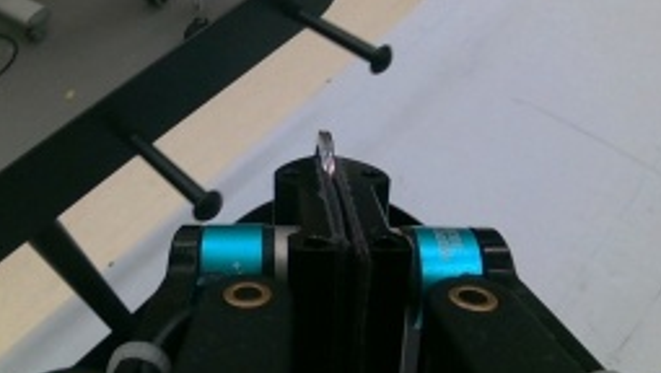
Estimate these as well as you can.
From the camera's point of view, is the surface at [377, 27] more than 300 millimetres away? yep
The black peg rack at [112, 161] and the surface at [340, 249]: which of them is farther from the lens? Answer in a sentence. In terms of distance to the camera, between the black peg rack at [112, 161] and the surface at [340, 249] the larger belongs to the black peg rack at [112, 161].
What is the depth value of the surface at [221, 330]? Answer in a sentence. The camera is separated from the surface at [221, 330] by 63 millimetres.
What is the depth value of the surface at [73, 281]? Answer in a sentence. Along the camera's viewing axis, the surface at [73, 281] is 216 millimetres out.
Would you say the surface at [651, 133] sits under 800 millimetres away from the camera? yep
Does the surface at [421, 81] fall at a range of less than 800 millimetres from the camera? yep
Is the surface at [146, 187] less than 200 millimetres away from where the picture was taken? nope
